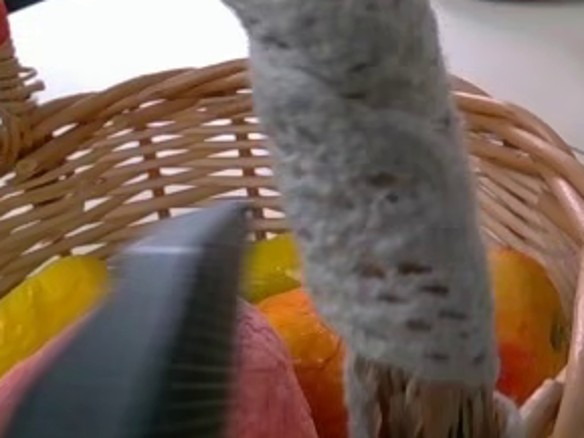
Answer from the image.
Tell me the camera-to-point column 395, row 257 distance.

6.6 centimetres

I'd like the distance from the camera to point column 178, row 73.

24.3 centimetres

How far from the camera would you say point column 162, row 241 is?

8.8 centimetres

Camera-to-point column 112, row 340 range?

7.2 centimetres

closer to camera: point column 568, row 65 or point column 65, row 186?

point column 65, row 186

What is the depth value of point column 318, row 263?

6.8 centimetres

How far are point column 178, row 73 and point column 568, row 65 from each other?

22.3 centimetres

